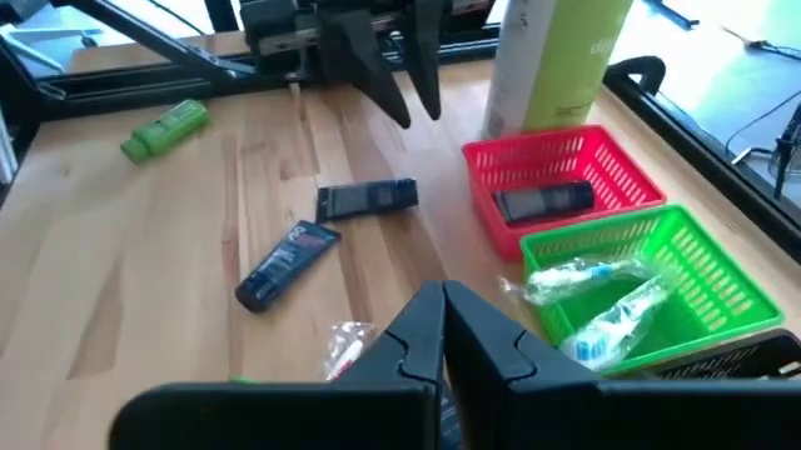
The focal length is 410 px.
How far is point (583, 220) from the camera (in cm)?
32.5
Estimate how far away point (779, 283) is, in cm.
35.9
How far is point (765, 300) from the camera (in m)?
0.282
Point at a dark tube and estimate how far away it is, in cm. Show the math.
Pixel: (309, 238)
Opposite edges: (243, 303), (322, 227)
Apparent size = sqrt((322 - 243)^2 + (303 - 227)^2) = 110 px
Real size: about 9.9 cm
Depth = focal length * real size / apparent size = 410 * 9.9 / 110 = 36.9 cm
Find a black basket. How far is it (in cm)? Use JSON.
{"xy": [760, 356], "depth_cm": 27.8}
